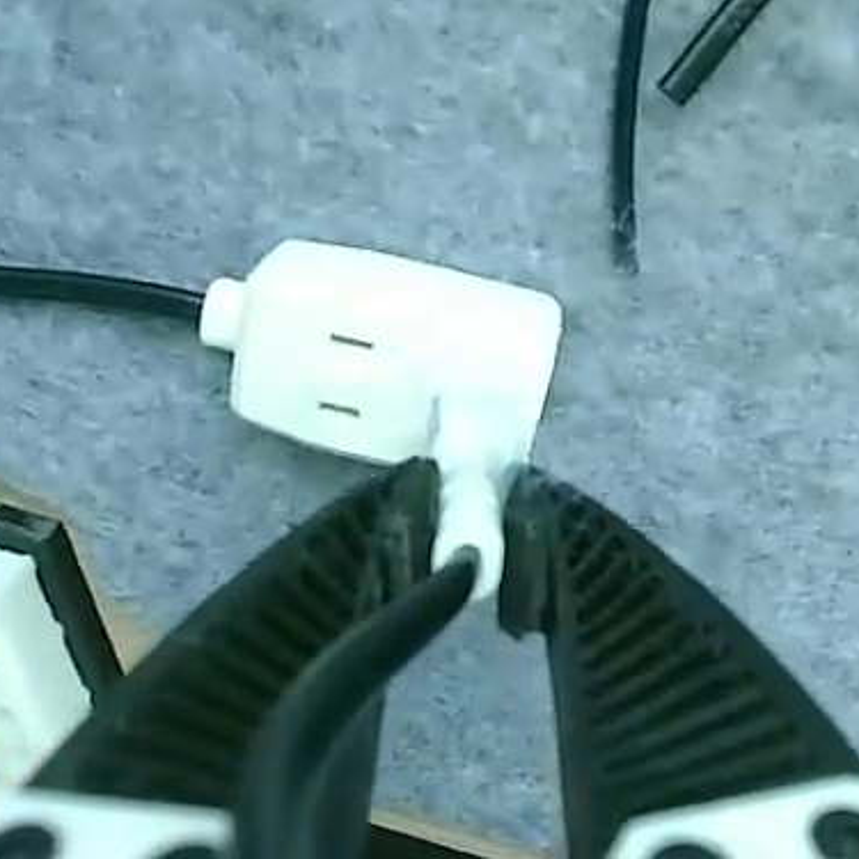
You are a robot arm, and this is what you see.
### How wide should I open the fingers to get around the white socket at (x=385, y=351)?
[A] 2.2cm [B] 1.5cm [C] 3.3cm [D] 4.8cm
[C] 3.3cm

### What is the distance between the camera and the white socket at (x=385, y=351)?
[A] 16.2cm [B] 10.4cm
[A] 16.2cm

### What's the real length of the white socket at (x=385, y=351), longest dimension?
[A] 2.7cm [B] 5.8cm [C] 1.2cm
[B] 5.8cm

